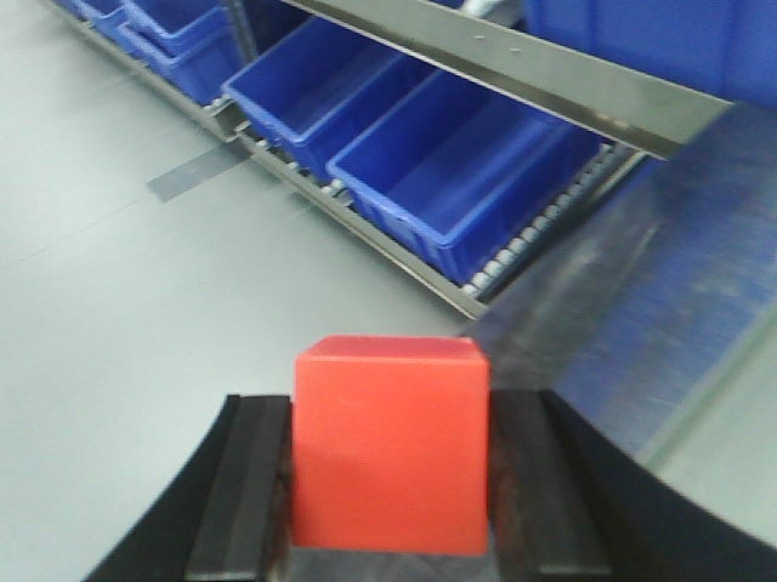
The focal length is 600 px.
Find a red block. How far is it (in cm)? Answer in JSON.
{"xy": [389, 443], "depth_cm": 10.6}
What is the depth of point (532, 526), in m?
0.085
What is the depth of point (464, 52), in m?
0.676
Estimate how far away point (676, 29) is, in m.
0.476
